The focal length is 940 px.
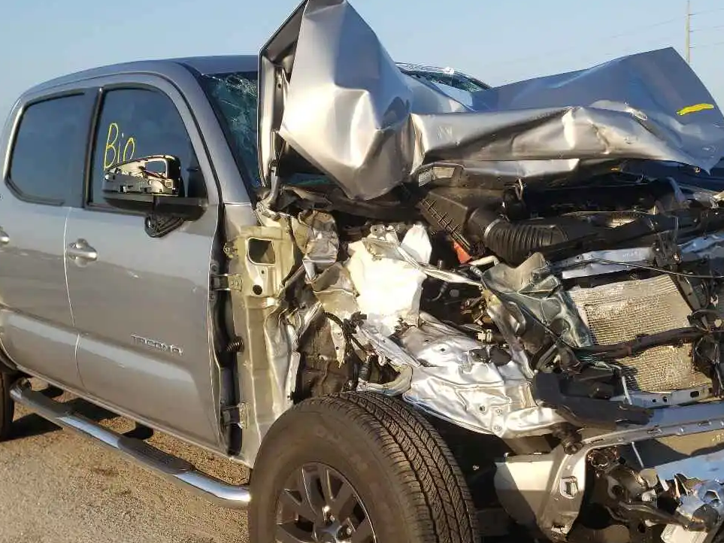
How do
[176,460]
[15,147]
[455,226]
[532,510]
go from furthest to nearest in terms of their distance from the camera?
1. [15,147]
2. [176,460]
3. [455,226]
4. [532,510]

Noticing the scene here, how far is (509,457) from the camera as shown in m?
2.78

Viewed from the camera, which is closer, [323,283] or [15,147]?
[323,283]

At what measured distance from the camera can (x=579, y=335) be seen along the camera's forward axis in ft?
9.75

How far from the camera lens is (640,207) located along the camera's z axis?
3.72 m

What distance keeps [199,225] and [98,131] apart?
1.17 meters

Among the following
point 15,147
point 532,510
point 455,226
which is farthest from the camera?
point 15,147

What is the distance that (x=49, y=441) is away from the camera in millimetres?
5888

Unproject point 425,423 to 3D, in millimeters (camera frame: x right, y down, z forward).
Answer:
(185, 446, 2715)

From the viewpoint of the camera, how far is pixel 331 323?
133 inches

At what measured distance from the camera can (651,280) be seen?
326 cm

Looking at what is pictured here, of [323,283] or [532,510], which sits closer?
[532,510]

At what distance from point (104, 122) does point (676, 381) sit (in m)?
2.84

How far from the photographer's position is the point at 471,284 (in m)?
3.08

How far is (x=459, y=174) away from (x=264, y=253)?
753mm

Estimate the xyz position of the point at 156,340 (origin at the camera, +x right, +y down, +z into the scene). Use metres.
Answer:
(-0.83, 0.28, 3.83)

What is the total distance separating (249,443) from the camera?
354 cm

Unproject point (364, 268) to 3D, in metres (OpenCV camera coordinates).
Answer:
(0.01, -0.01, 3.23)

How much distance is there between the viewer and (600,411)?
257cm

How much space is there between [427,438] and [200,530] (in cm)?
203

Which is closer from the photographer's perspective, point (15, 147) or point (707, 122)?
point (707, 122)

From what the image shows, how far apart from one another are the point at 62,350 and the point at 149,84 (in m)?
1.36

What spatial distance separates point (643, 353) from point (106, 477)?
3257 millimetres
